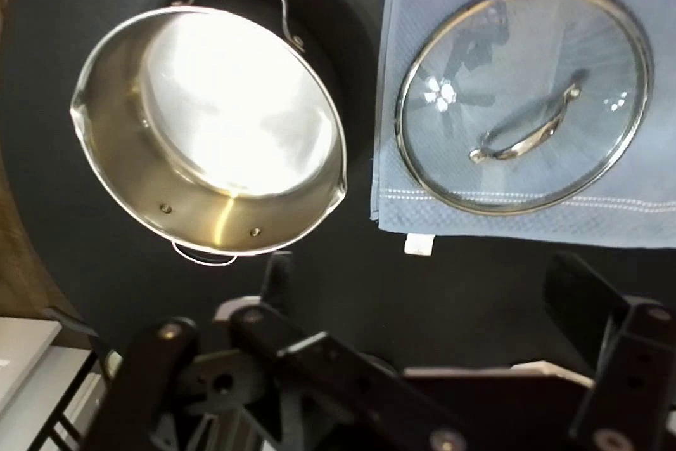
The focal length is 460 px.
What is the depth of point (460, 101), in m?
0.495
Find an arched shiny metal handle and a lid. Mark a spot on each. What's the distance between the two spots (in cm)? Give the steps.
Arched shiny metal handle: at (540, 135), depth ≈ 43.9 cm
Lid: at (523, 100), depth ≈ 48.7 cm
Difference in the image plane ≈ 4.6 cm
Depth difference = 48.7 - 43.9 = 4.8 cm
Straight-line distance = √(difference in the image plane² + depth difference²) = √(4.6² + 4.8²) = 6.6 cm
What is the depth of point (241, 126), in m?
0.540
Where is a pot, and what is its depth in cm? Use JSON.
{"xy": [204, 114], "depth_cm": 53.5}
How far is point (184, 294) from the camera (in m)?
0.714
